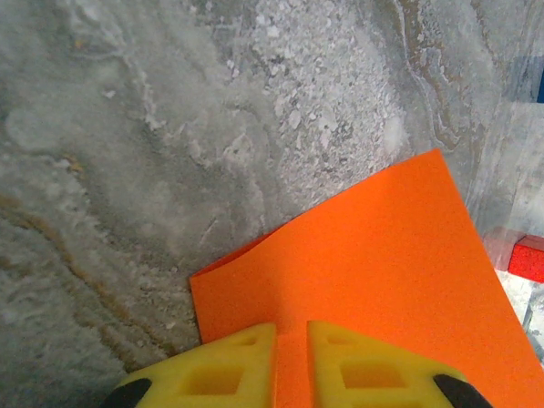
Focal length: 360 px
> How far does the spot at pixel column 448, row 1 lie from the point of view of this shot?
I'd say 12.1 cm.
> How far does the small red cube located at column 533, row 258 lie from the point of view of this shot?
I'd say 31.2 cm.
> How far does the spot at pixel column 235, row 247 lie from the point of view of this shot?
I'd say 7.9 cm.
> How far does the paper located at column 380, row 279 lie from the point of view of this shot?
I'd say 11.4 cm.
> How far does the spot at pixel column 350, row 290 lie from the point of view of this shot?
I'd say 10.6 cm.
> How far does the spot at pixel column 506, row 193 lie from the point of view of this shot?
I'd say 25.0 cm.
